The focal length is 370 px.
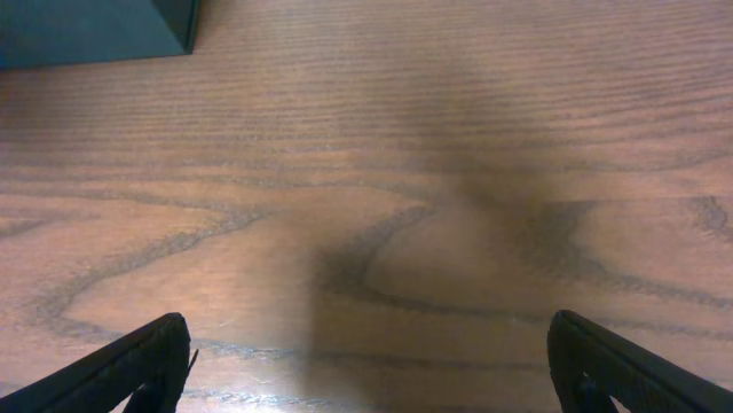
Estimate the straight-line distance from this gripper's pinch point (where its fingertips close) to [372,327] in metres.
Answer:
0.070

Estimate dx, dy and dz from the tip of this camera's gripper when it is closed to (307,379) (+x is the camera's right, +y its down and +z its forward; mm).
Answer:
(-23, 39, 61)

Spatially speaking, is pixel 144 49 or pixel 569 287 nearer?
pixel 569 287

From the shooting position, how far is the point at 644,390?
6.0 cm

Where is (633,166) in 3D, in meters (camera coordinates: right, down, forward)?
(0.134, -0.019, 0.183)

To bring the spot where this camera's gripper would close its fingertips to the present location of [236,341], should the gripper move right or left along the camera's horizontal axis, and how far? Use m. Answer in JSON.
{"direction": "left", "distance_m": 0.055}

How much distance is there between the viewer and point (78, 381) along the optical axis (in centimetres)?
6.5

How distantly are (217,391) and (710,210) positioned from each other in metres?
0.238

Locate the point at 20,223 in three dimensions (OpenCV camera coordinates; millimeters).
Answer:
(-175, 9, 188)

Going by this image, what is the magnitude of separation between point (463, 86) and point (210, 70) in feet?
0.480

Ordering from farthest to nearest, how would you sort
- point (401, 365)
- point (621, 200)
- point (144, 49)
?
point (144, 49)
point (621, 200)
point (401, 365)

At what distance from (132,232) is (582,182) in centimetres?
22.4

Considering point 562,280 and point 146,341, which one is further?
point 562,280

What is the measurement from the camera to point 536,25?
8.56 inches

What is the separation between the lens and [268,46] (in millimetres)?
222

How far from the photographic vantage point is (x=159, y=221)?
0.185 meters

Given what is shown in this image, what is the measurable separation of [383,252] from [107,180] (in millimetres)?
150

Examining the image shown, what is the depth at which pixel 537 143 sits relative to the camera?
0.190 metres

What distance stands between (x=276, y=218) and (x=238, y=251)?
0.024 meters

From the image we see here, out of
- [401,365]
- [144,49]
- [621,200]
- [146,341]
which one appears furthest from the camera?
[144,49]

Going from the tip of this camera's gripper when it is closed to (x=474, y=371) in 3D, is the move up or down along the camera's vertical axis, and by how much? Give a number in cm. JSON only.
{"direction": "down", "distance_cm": 3.4}

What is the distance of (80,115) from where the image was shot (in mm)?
210

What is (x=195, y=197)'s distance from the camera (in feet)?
0.619

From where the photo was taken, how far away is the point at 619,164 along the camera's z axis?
0.183 metres

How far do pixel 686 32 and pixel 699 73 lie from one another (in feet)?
0.095

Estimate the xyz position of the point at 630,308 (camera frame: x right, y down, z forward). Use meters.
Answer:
(0.116, 0.045, 0.159)

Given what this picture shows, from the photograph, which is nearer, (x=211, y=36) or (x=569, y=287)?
(x=569, y=287)
